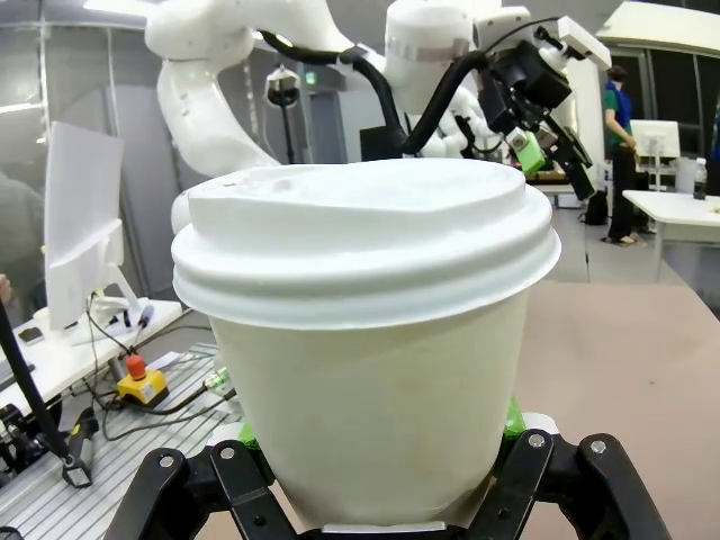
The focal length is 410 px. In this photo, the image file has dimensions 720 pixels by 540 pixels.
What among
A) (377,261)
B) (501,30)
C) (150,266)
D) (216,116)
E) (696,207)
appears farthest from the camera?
(150,266)

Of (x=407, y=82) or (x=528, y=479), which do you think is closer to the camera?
(x=528, y=479)

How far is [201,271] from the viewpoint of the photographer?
7.0 cm

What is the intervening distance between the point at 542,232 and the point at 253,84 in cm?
471.5

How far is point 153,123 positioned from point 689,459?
423.1 centimetres

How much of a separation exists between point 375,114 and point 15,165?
4680 mm

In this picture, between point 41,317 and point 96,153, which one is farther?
point 41,317

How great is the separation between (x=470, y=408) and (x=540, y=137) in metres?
0.388

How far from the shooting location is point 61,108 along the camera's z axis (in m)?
2.428

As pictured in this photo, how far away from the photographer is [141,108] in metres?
3.243

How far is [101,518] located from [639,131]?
5.069 m

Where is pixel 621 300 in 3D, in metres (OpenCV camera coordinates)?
(0.443, 0.037, 0.596)

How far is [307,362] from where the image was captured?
0.072 m

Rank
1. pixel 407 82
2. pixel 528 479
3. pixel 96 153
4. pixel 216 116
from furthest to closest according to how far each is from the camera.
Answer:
pixel 96 153 → pixel 216 116 → pixel 407 82 → pixel 528 479

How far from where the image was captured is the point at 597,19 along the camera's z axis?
3.703 meters

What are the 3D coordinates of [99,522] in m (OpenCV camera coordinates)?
(-0.380, 0.355, 0.433)

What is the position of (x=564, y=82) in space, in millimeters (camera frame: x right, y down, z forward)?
(222, -214, 372)

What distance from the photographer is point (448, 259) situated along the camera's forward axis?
2.49 inches

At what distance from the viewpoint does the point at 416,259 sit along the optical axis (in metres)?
0.063

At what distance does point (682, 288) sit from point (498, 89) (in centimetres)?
55.3

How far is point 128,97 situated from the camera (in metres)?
3.094

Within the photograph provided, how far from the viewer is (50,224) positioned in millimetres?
545

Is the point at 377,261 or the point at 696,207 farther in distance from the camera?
the point at 696,207
